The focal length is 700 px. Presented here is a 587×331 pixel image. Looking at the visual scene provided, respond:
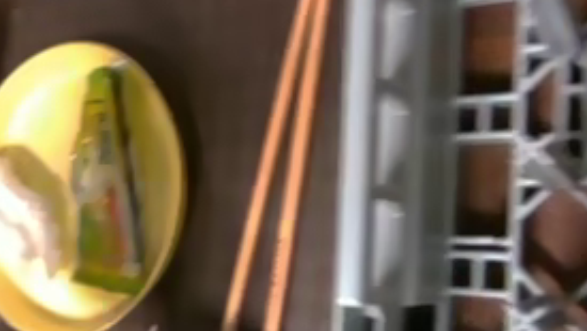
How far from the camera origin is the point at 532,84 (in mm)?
310

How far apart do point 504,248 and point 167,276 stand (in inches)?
7.18

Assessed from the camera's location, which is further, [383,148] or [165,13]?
[165,13]

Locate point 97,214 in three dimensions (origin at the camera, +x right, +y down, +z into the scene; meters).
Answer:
(-0.120, 0.030, 0.410)

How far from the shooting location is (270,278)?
363 mm

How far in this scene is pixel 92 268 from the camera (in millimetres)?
406

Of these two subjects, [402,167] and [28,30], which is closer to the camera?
[402,167]

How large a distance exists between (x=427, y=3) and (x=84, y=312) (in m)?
0.267

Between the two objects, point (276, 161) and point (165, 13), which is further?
point (165, 13)

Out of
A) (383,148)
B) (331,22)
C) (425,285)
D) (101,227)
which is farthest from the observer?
(101,227)

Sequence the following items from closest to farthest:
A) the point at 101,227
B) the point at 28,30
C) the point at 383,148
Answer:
the point at 383,148
the point at 101,227
the point at 28,30

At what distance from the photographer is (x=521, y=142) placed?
308 millimetres

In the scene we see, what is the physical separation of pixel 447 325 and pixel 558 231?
0.194 ft

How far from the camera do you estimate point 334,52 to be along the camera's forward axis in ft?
1.194

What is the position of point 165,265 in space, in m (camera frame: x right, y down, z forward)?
(-0.074, 0.058, 0.391)

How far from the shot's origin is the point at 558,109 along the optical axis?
30.8 centimetres

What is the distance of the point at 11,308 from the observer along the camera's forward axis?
42.5cm

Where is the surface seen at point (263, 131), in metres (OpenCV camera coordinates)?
(-0.017, -0.018, 0.377)

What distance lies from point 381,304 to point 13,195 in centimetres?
26.4

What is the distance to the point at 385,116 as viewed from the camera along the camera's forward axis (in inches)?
10.26

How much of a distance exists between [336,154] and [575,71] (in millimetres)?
108

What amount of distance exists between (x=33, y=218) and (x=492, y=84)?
27.2 centimetres

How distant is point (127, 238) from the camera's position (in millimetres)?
396
